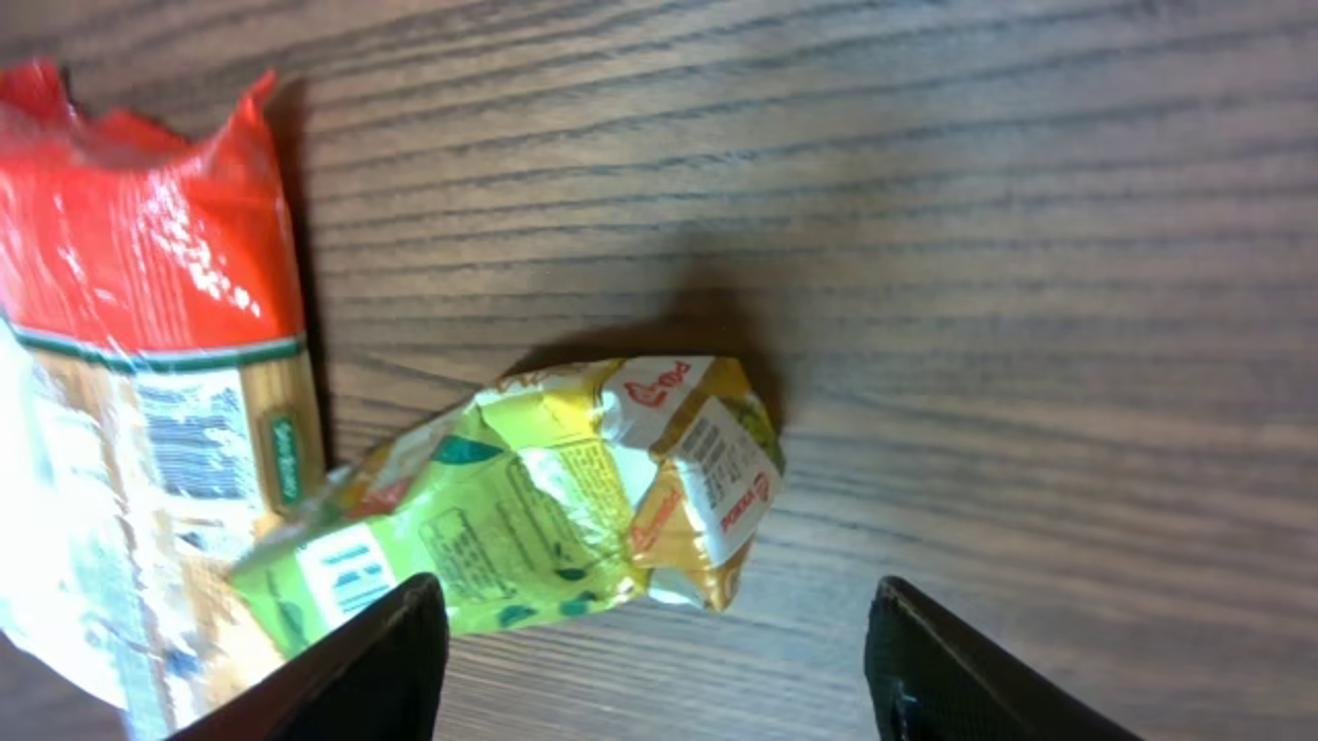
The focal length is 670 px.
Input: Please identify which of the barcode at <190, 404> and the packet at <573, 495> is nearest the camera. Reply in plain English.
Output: In the comparison between the barcode at <190, 404> and the packet at <573, 495>, the closer to the camera is the packet.
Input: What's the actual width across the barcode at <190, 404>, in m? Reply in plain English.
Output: The barcode at <190, 404> is roughly 0.026 m across.
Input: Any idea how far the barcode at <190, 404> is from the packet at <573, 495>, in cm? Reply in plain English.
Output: From the barcode at <190, 404> to the packet at <573, 495> it is 11.5 cm.
